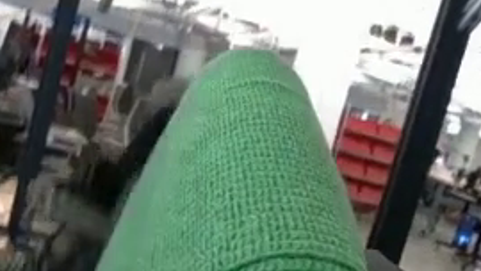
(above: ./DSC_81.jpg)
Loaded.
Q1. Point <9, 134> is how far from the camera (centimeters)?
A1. roughly 304 cm

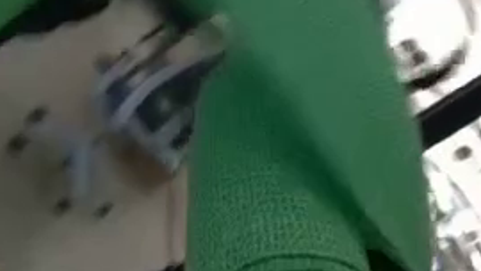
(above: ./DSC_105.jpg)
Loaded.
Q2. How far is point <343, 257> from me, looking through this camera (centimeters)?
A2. roughly 9 cm

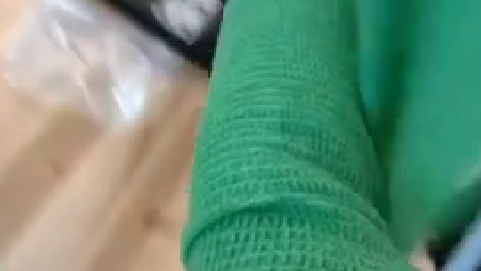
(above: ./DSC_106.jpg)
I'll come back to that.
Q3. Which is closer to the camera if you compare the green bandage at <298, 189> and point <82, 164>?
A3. the green bandage at <298, 189>

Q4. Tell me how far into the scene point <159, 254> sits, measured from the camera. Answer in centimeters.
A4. roughly 51 cm

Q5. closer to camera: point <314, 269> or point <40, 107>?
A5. point <314, 269>

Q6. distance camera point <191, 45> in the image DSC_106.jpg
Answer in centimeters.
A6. roughly 68 cm

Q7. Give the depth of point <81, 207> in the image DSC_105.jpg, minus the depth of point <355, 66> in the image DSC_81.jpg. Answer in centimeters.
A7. -143 cm

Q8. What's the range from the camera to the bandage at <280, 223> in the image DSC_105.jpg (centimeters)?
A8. roughly 9 cm

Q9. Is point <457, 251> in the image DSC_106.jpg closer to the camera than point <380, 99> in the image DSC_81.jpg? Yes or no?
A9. yes

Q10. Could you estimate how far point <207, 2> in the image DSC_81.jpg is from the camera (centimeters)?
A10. roughly 460 cm

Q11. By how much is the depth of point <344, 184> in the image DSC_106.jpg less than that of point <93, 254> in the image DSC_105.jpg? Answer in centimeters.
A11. 279 cm

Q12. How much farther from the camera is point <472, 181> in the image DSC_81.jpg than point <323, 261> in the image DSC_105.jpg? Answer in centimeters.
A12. 494 cm

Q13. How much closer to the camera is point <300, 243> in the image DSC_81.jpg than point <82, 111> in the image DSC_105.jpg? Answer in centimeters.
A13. 324 cm

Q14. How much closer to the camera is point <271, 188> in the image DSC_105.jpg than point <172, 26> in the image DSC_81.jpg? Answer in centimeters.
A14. 455 cm

